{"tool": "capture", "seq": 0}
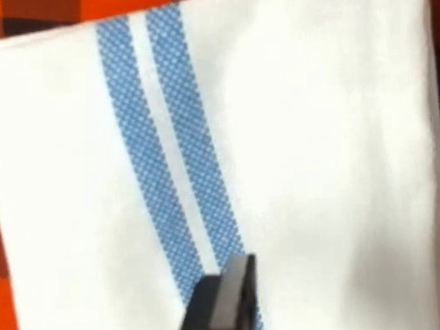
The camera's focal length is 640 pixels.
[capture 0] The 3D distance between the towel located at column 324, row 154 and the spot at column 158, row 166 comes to 5.8 cm.
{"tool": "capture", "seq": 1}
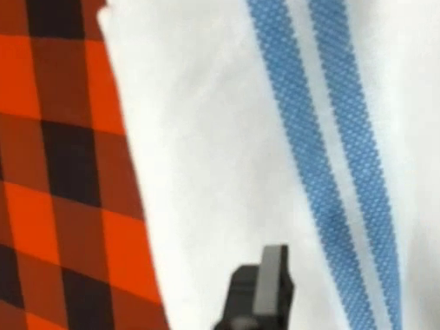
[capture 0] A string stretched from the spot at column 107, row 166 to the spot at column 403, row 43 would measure 10.7 cm.
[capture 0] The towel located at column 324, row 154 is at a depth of 18.4 cm.
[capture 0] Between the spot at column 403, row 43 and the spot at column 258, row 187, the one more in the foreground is the spot at column 403, row 43.
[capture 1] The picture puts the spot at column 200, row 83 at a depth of 20.5 cm.
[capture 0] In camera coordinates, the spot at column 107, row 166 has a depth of 22.1 cm.
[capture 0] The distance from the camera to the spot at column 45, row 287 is 24.6 cm.
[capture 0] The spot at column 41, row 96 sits 22.7 cm from the camera.
